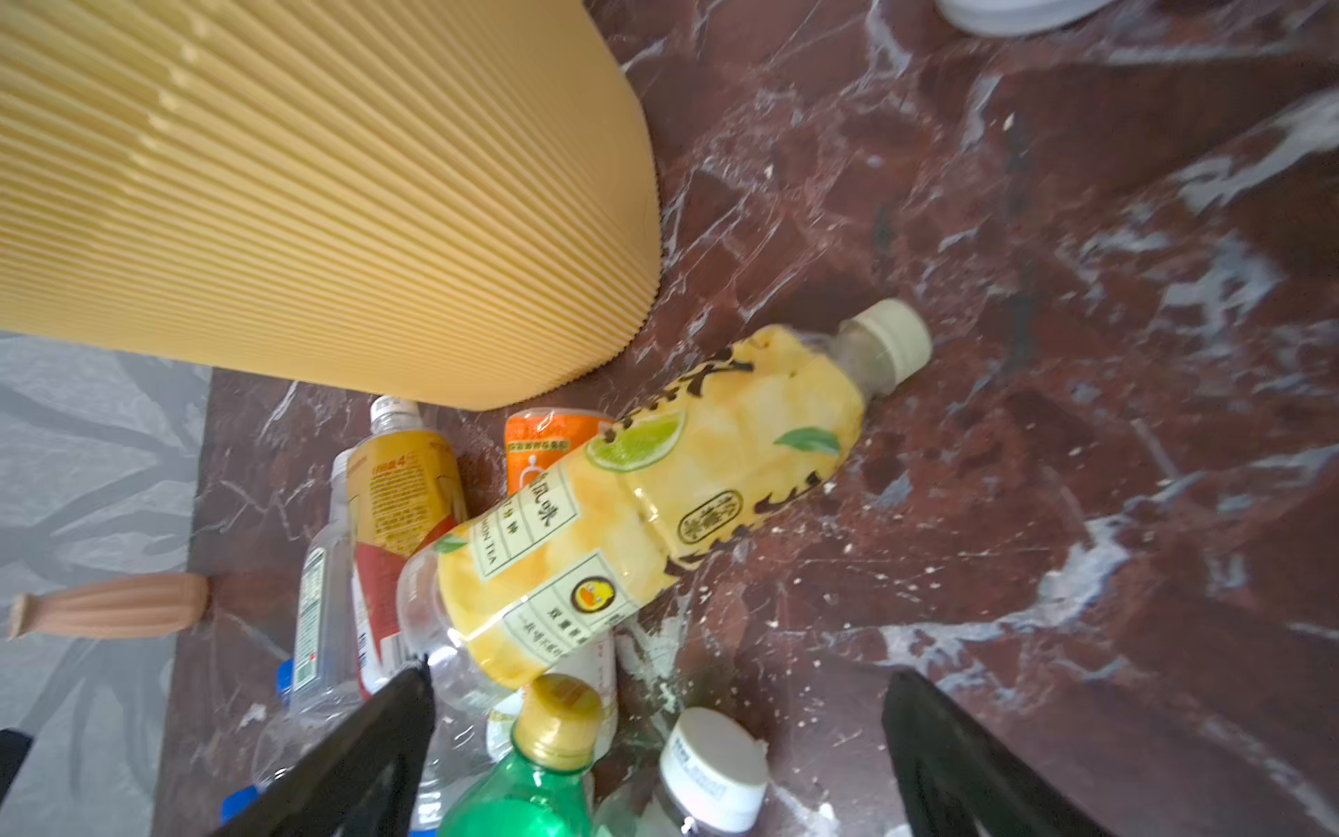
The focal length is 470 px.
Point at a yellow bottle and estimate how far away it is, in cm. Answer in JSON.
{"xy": [741, 437], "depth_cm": 16.0}
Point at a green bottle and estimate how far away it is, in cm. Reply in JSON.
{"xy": [527, 800], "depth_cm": 16.8}
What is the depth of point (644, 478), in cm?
15.9
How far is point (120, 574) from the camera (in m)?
0.582
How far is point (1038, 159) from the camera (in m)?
0.188
